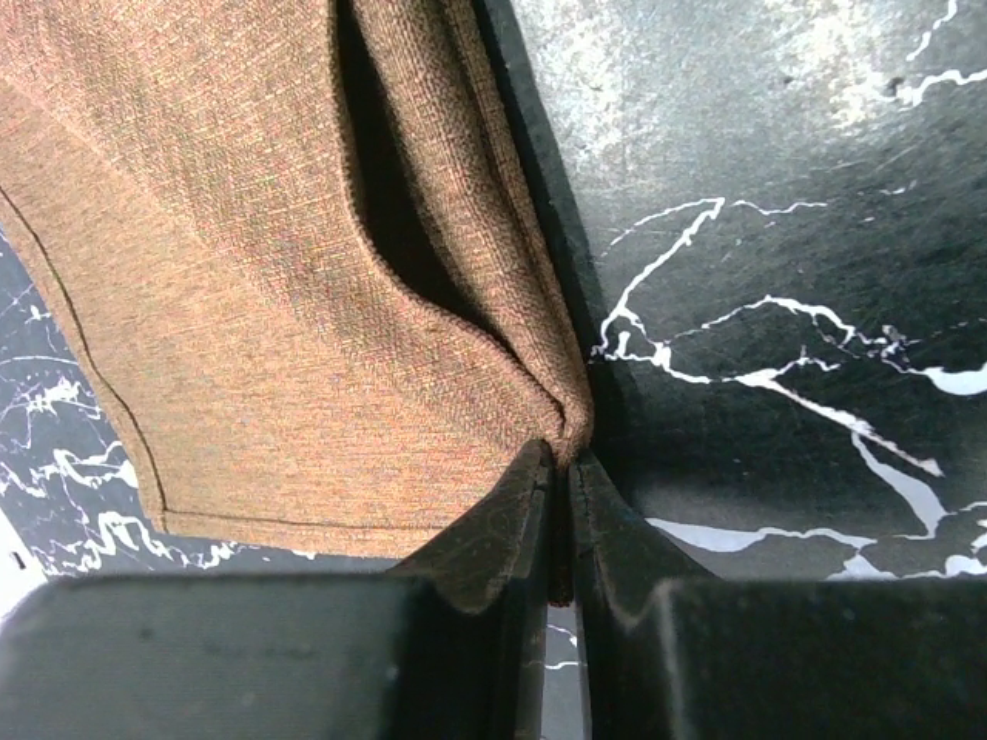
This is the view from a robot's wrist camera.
- finger-to-brown woven cloth napkin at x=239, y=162 gap (cm): 11
